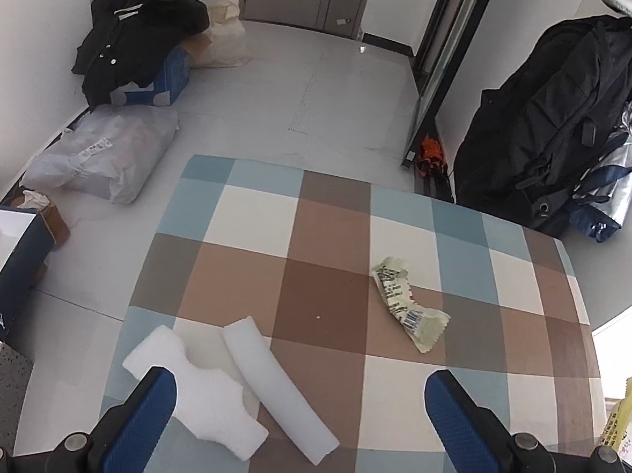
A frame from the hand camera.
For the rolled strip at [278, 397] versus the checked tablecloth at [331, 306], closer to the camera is the rolled strip.
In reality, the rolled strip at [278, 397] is 2.2 cm wide.
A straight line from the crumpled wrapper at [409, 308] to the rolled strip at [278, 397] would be 11.2 cm long.
